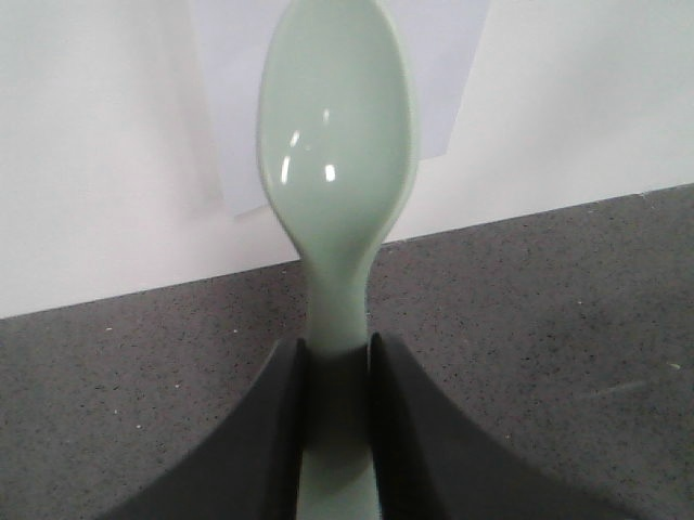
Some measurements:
Is the spoon located at (336, 164) in excess of 0.05m from the lens?
[1] Yes
[2] No
Answer: [1] Yes
Let me know the depth of the surface at (200, 475).
[1] 0.033m
[2] 0.140m
[3] 0.289m
[4] 0.068m
Answer: [4] 0.068m
what is distance between the spoon located at (336, 164) and the counter located at (543, 326)
[1] 0.449m
[2] 0.239m
[3] 0.127m
[4] 0.846m
Answer: [1] 0.449m
How far away does the counter located at (543, 326) sit from the point where this was shot?
[1] 3.958m
[2] 1.997m
[3] 1.007m
[4] 0.508m
Answer: [4] 0.508m
The surface at (586, 319) and the surface at (318, 41): distance?
[1] 1.268m
[2] 0.481m
[3] 0.297m
[4] 0.781m
Answer: [2] 0.481m
Of the surface at (586, 319) and the surface at (318, 41), is the latter farther from the camera?
[1] Yes
[2] No
Answer: [2] No
